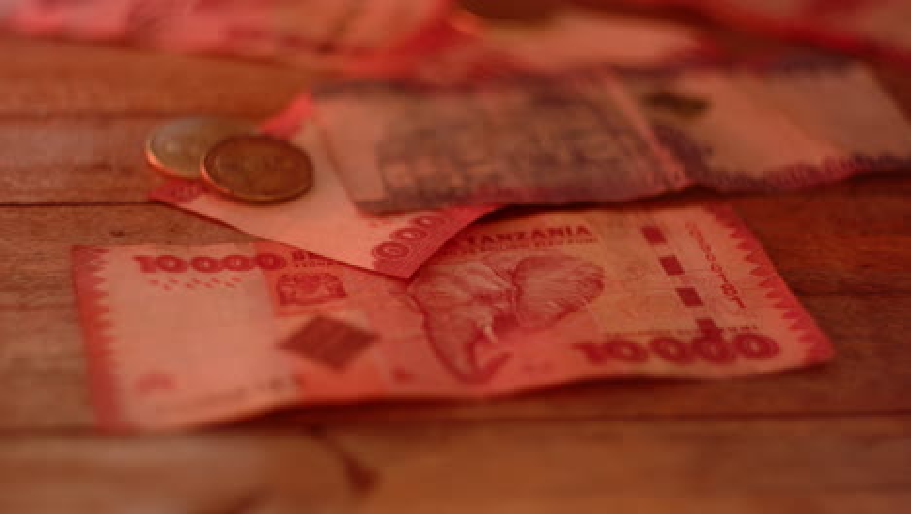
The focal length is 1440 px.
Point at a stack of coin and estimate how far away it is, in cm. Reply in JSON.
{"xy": [230, 158], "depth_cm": 32.0}
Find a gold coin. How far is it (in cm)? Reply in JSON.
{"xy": [257, 170], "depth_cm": 31.7}
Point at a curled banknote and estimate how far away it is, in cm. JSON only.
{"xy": [431, 318], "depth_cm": 28.7}
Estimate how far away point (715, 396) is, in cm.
27.9
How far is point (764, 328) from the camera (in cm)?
29.2
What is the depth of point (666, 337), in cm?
28.7
